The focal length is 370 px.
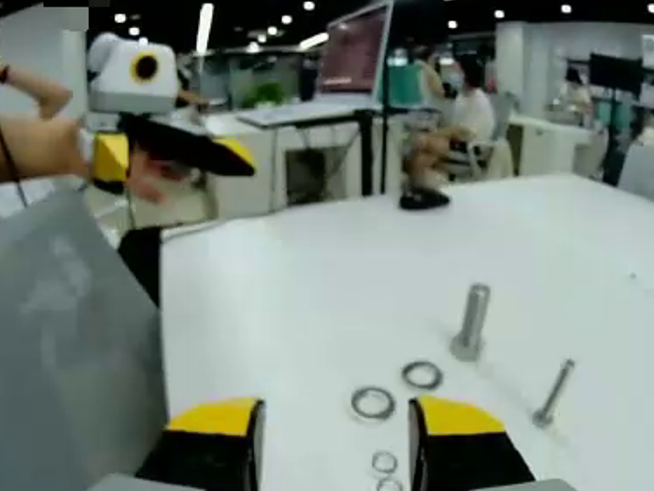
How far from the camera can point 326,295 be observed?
287 mm

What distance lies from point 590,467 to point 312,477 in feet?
0.57

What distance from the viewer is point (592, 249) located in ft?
1.12

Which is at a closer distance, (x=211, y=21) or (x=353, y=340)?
(x=353, y=340)

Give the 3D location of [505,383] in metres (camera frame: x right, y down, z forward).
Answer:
(0.115, 0.090, 0.208)

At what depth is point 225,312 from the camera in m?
0.27

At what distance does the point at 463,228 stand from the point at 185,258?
28.1 cm

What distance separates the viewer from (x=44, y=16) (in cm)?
161.3

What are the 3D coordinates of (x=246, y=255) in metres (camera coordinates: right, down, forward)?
(-0.073, 0.009, 0.331)

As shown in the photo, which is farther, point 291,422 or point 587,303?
point 587,303

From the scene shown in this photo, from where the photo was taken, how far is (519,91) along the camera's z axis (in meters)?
3.68

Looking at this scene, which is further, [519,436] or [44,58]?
[44,58]

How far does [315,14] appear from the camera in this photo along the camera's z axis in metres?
3.34

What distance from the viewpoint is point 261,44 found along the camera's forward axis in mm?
3654

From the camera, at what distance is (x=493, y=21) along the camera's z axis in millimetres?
3507

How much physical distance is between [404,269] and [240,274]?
14.1 cm

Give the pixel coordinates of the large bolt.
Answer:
(470, 321)
